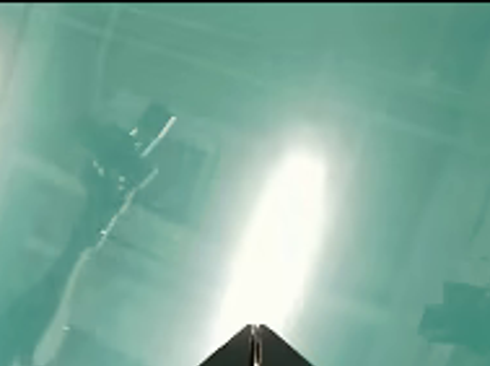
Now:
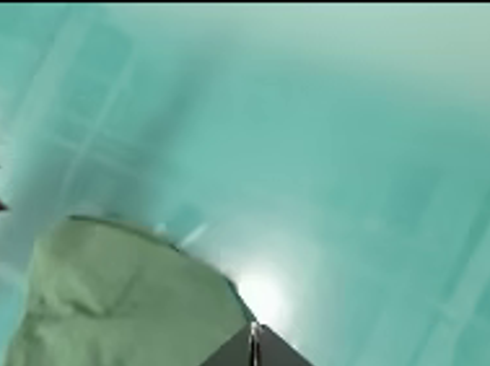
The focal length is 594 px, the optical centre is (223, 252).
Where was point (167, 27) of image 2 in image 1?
out of view
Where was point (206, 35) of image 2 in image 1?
out of view
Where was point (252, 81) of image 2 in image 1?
out of view
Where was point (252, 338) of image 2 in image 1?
on the gripper
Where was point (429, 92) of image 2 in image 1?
out of view
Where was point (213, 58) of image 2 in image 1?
out of view
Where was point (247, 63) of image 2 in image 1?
out of view
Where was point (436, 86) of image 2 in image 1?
out of view
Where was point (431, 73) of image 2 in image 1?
out of view
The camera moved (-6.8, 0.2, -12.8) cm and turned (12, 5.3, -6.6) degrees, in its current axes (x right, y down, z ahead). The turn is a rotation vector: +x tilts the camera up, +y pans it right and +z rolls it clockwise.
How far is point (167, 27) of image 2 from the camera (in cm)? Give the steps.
In image 1: out of view, so can't triangulate
Depth by eye ~ 59.8 cm
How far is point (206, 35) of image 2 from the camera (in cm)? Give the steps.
In image 1: out of view, so can't triangulate
Depth by eye ~ 60.4 cm
